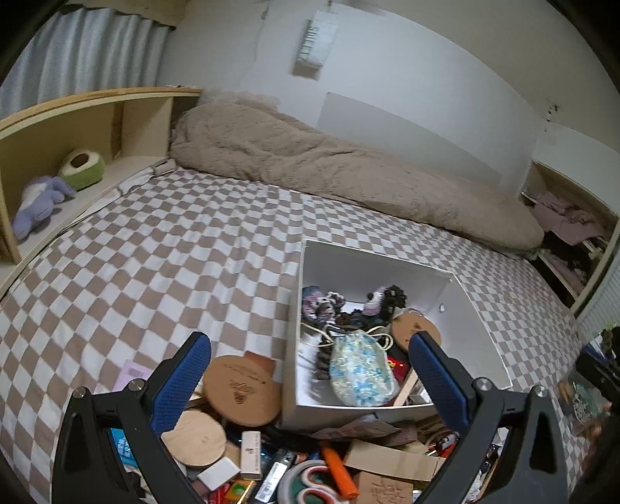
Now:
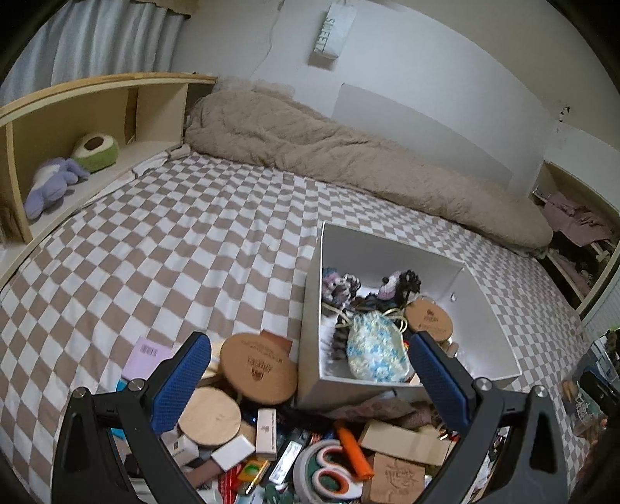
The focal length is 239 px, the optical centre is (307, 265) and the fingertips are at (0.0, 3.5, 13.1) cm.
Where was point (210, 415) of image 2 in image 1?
[195, 437]
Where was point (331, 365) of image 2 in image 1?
[316, 384]
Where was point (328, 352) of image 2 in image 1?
[312, 371]
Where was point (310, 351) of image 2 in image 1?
[290, 375]
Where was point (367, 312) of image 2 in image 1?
[351, 330]
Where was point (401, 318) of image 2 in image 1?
[386, 334]
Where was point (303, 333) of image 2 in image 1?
[287, 352]
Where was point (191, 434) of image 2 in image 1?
[178, 456]
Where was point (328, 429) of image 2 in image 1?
[313, 449]
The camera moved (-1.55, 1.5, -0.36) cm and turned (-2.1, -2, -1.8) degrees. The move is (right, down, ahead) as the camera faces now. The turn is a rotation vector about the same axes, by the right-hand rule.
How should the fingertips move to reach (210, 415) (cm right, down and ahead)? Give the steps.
Same point in image 1: (195, 437)
Lens distortion: too large to triangulate
Depth by eye ≈ 18.7 cm
Right of the camera ≈ -9.6 cm
Down from the camera ≈ 14.8 cm
From the fingertips = (right, down, depth) − fingertips = (-9.6, 14.8, 18.7) − (0.0, 3.5, 13.1) = (-9.6, 11.3, 5.6) cm
Would the fingertips close on that exact spot? no
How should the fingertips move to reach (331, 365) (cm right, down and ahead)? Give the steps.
Same point in image 1: (316, 384)
Lens distortion: too large to triangulate
Depth by eye ≈ 30.5 cm
Right of the camera ≈ 3.2 cm
Down from the camera ≈ 13.6 cm
From the fingertips = (right, down, depth) − fingertips = (3.2, 13.6, 30.5) − (0.0, 3.5, 13.1) = (3.2, 10.1, 17.4) cm
Would the fingertips close on that exact spot? no
